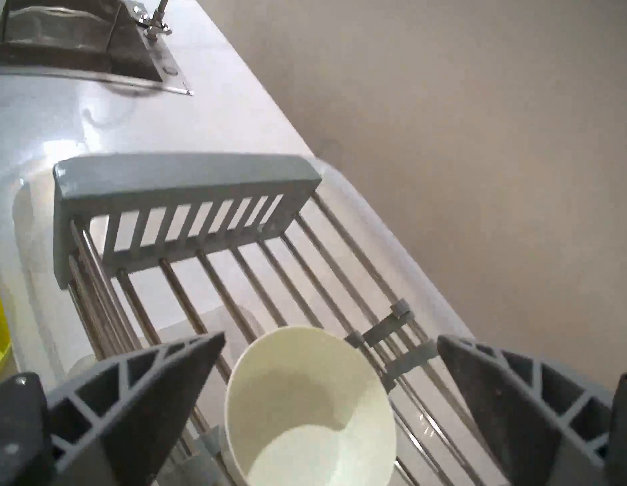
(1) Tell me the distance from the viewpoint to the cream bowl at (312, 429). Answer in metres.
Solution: 0.210 metres
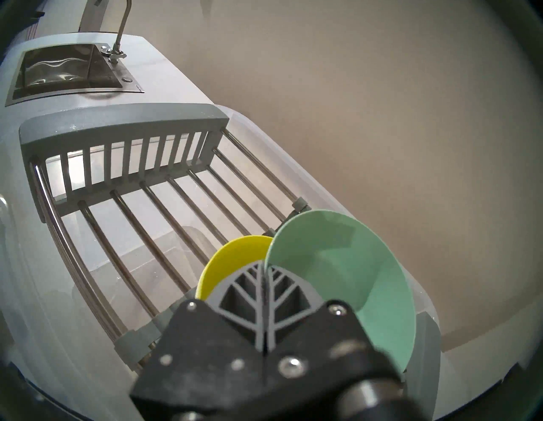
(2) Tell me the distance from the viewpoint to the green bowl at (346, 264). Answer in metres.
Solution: 0.181 metres
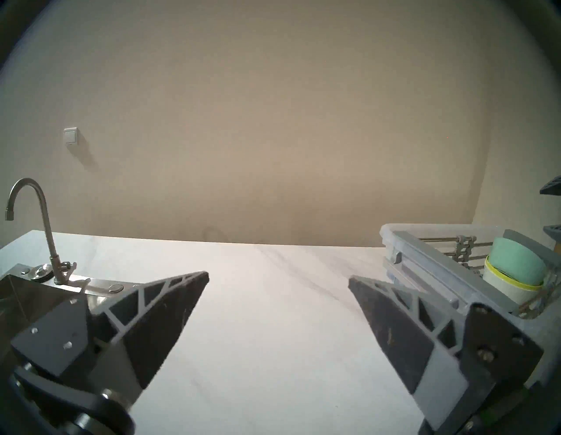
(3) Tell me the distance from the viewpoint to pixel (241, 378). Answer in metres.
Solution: 0.319 metres
